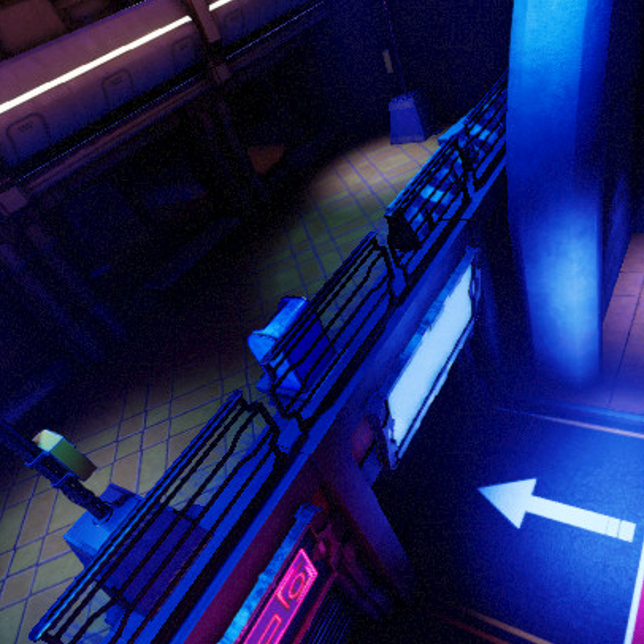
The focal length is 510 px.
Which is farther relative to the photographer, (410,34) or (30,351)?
(410,34)

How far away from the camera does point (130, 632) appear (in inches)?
213

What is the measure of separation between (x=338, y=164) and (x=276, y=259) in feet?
14.8

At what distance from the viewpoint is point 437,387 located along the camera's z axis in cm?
822

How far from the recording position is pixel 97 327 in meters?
10.3

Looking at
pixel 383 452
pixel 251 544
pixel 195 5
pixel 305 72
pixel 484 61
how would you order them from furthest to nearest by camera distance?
pixel 305 72
pixel 484 61
pixel 195 5
pixel 383 452
pixel 251 544

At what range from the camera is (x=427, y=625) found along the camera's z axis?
8349mm

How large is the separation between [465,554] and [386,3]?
478 inches

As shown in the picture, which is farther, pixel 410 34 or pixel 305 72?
pixel 305 72

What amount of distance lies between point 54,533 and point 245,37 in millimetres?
10542

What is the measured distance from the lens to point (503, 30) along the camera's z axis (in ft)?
42.0

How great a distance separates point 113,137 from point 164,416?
16.8 feet

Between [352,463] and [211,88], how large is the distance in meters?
8.59

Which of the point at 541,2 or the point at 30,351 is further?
the point at 30,351

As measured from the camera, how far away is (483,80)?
527 inches

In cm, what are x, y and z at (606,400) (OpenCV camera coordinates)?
(617, 171, 1024)

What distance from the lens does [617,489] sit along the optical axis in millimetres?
8868

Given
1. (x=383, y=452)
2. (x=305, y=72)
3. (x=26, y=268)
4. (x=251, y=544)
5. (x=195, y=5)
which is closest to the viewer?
(x=251, y=544)

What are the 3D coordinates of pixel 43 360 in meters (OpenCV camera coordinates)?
(-5.07, 0.78, 9.99)

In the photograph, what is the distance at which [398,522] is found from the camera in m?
9.83

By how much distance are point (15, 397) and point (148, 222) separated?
4423 millimetres

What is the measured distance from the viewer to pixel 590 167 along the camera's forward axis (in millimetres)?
8069

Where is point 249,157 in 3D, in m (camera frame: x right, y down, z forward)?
(-1.72, -4.08, 13.55)
